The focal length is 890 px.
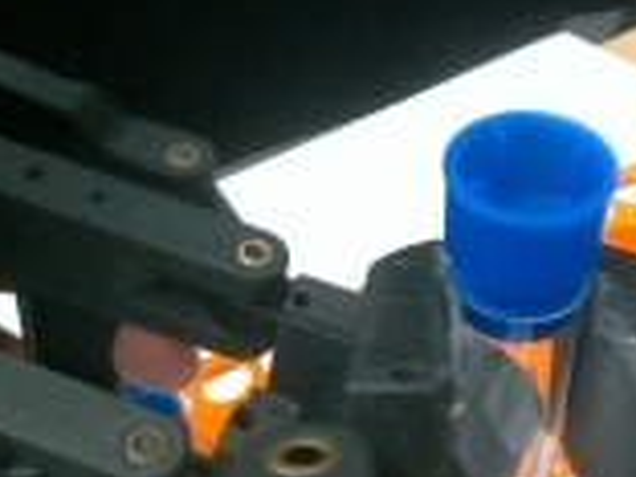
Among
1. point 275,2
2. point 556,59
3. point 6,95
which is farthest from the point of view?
point 275,2

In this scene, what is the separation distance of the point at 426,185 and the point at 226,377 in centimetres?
18.8

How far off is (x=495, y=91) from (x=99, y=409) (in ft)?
1.447

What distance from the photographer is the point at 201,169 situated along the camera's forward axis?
150mm

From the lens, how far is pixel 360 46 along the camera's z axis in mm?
1306

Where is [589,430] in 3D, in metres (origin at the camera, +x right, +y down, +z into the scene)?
(0.027, 0.019, 0.085)

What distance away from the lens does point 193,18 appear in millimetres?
1138

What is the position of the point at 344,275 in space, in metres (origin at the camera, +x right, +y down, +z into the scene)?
(0.014, 0.018, 0.421)

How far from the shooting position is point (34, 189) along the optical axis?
0.136 meters

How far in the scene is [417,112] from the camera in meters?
0.524

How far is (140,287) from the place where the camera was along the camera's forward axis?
147 mm

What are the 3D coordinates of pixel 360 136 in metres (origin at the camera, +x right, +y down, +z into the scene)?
(0.026, -0.059, 0.515)

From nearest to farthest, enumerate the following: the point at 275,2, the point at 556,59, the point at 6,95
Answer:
the point at 6,95 → the point at 556,59 → the point at 275,2

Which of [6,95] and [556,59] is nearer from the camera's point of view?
[6,95]

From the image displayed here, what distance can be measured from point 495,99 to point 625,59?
11.3cm

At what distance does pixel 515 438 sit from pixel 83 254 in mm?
81

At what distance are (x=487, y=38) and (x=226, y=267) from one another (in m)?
1.374

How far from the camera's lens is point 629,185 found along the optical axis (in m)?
0.358

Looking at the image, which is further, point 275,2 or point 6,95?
point 275,2

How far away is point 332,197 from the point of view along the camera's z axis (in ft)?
1.553

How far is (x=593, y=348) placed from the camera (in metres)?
0.082

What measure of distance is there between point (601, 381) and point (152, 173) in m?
0.090
